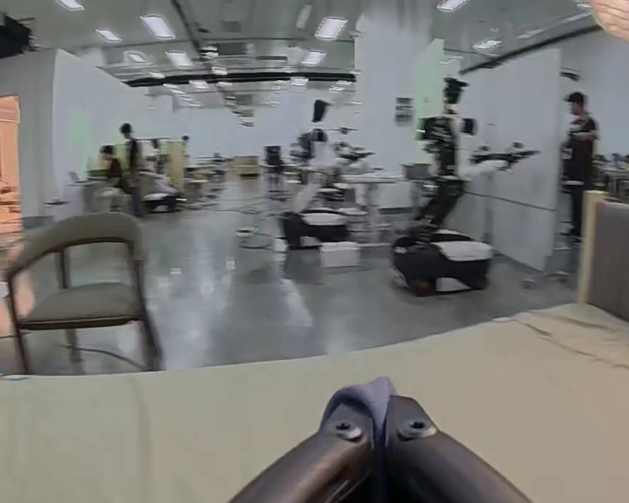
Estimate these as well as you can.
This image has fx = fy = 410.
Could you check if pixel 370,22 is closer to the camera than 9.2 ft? no
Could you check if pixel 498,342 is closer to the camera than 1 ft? no
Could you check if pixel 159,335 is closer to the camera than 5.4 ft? no
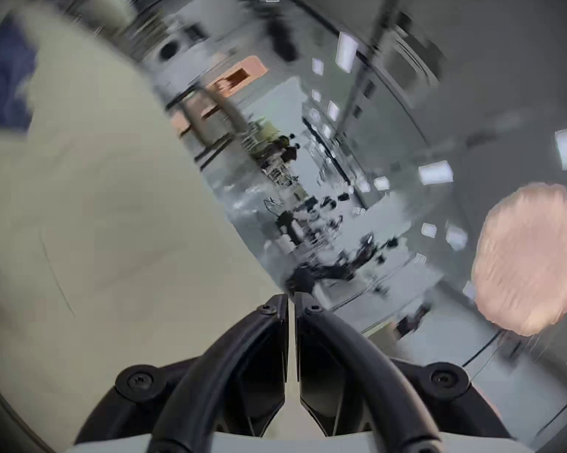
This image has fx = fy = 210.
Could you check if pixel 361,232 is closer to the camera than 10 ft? no
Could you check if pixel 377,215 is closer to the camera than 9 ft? no
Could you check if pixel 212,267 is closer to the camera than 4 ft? yes
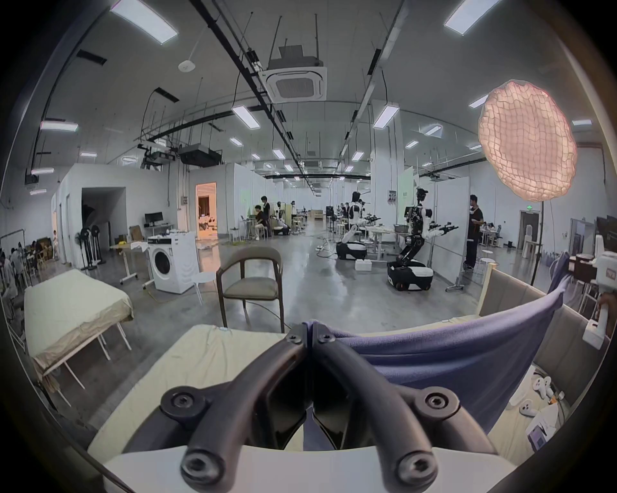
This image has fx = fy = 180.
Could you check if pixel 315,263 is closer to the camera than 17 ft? yes
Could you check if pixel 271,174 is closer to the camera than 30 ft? yes
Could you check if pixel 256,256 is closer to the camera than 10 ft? yes
